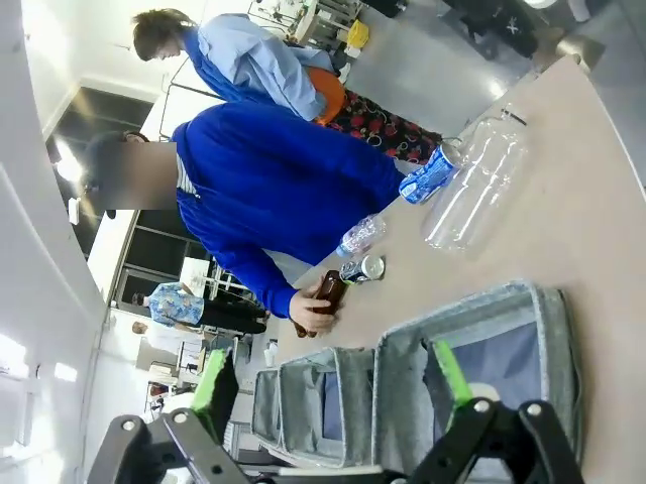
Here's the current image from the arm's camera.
1. Can you tell how far the surface at (397, 18) is from the camera in m? Roughly is fine.
3.1 m
2. So how far away from us is the surface at (435, 231) in this picture in m? Roughly is fine.
0.6 m
3. Give me the range from the camera to the surface at (118, 332). (in m) Roughly is fine.
4.7 m
4. At what distance from the camera does the surface at (339, 380) appear in m? Roughly is fine.
0.6 m
5. Would the surface at (126, 69) be farther from the viewpoint than the surface at (13, 180)?
Yes
6. Determine the distance from the surface at (126, 69) to the surface at (297, 103). (in m) Roughly is fine.
4.0 m
7. Checking: how far is the surface at (297, 103) from my camera right now in m? Roughly is fine.
1.2 m
